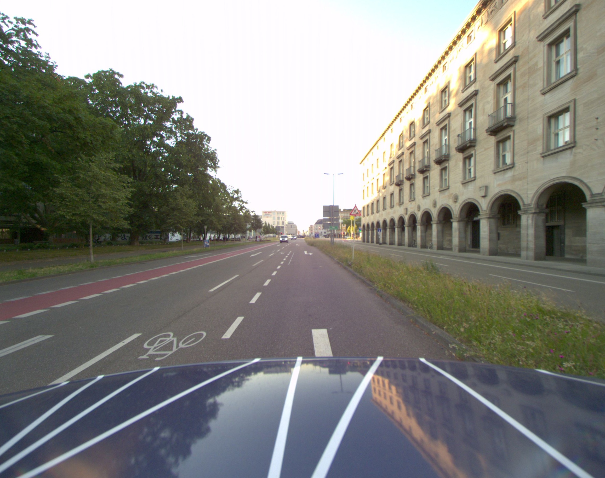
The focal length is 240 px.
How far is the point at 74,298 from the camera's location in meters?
6.84

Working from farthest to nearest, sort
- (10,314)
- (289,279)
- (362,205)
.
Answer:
(362,205), (289,279), (10,314)

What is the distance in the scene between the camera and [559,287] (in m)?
8.37

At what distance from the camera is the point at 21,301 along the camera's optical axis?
675 centimetres

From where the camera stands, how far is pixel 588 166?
12.3 meters

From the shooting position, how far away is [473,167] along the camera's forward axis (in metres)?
21.0

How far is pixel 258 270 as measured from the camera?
11733mm

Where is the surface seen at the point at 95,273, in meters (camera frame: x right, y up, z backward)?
(-10.68, -1.76, -12.15)

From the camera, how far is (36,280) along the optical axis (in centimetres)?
959

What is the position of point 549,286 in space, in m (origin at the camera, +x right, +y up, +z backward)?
(8.61, -1.66, -8.41)

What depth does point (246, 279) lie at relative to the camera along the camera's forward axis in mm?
9327

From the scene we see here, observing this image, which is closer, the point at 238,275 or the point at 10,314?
the point at 10,314

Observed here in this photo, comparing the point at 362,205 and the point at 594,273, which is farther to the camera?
the point at 362,205

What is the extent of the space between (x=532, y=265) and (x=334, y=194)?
17821 mm

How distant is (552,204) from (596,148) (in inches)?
276

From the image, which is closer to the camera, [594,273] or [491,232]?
[594,273]

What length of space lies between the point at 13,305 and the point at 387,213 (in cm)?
4235

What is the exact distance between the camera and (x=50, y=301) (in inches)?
258

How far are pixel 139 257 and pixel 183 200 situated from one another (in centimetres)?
777

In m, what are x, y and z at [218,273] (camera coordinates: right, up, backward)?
(-3.92, -1.60, -11.00)

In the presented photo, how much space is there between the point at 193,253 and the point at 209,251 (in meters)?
3.93

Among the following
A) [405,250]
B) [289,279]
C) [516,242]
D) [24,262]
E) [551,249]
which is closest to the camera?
[289,279]

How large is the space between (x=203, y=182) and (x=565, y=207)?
111ft
